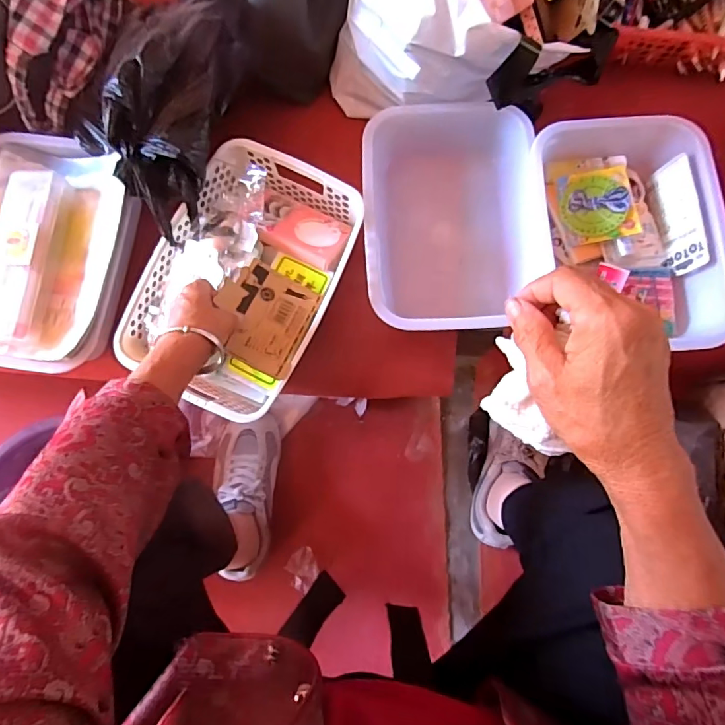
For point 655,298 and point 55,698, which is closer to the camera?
point 55,698

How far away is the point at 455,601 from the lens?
697mm

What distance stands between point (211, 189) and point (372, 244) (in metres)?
0.206

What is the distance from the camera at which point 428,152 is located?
0.627m

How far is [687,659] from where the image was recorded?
234 mm

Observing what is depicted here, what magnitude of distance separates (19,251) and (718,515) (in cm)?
91.2

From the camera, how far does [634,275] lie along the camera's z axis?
0.575 meters

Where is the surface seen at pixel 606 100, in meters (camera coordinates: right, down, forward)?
(0.368, -0.395, 0.711)

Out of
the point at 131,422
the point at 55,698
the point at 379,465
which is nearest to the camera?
the point at 55,698

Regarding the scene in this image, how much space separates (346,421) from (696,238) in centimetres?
52.5

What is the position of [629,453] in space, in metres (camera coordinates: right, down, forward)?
(0.129, 0.044, 0.229)

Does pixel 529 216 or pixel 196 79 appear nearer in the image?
pixel 196 79

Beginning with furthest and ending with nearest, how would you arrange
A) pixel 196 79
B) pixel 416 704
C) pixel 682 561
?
pixel 196 79, pixel 416 704, pixel 682 561

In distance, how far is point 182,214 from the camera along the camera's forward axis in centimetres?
54.9

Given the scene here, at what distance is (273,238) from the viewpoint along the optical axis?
562 millimetres

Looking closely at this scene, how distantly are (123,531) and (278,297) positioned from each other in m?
0.314

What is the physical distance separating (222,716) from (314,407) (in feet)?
1.711

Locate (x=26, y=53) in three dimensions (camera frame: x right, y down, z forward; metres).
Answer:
(-0.384, -0.352, 0.538)

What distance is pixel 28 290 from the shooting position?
53.3cm

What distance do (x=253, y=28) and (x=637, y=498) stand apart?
2.112 ft

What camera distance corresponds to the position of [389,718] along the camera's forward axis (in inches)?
10.29

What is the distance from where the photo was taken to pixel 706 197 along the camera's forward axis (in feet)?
1.840

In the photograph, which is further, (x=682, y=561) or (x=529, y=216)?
(x=529, y=216)
